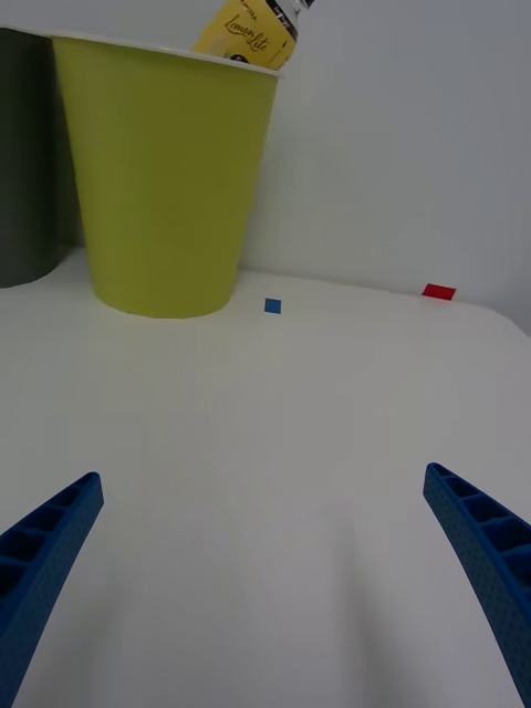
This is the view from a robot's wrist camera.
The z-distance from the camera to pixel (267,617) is 20.7 cm.
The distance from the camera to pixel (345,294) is 57.8 cm.
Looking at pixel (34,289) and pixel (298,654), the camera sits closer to pixel (298,654).
